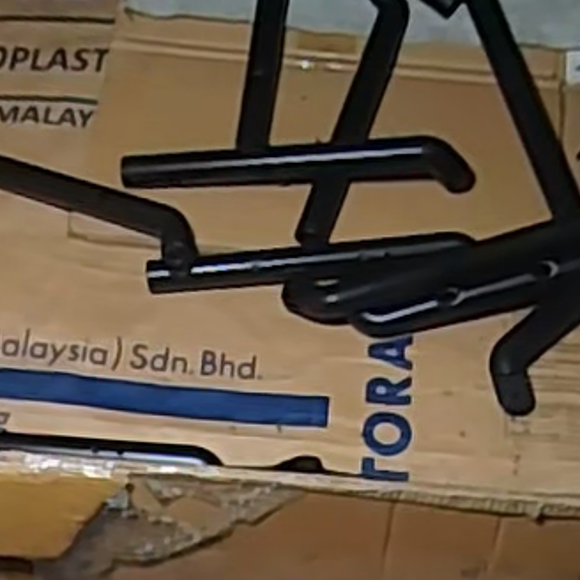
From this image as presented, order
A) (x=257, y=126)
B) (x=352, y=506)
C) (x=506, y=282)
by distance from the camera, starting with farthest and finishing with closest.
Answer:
(x=257, y=126) > (x=506, y=282) > (x=352, y=506)

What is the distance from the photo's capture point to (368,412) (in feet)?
2.43

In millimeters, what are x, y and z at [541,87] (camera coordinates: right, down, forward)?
(187, -149, 865)

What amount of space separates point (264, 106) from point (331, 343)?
19.1 cm

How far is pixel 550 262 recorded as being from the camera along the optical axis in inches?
29.96

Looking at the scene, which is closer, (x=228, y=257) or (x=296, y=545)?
(x=296, y=545)

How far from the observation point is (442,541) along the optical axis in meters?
0.60

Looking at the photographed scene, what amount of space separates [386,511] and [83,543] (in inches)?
6.46

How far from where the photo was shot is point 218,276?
0.77 meters

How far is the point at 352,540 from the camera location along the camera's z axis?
23.54 inches

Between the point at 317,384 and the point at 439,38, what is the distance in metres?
0.29

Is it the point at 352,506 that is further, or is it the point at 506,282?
the point at 506,282

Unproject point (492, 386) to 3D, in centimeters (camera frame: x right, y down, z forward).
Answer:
(13.3, 6.4, 74.4)

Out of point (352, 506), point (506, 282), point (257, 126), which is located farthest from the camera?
point (257, 126)

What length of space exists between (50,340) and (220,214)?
148 mm

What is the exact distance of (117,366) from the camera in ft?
2.47

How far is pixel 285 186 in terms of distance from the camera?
80.0cm

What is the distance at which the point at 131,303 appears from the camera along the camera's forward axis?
0.78 metres

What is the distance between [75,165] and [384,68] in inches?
9.50

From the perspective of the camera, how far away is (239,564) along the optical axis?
0.61m

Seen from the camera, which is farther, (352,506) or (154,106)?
(154,106)

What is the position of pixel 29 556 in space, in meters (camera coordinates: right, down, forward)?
(-0.142, 0.145, 0.593)

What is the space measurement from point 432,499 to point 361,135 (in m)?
0.34
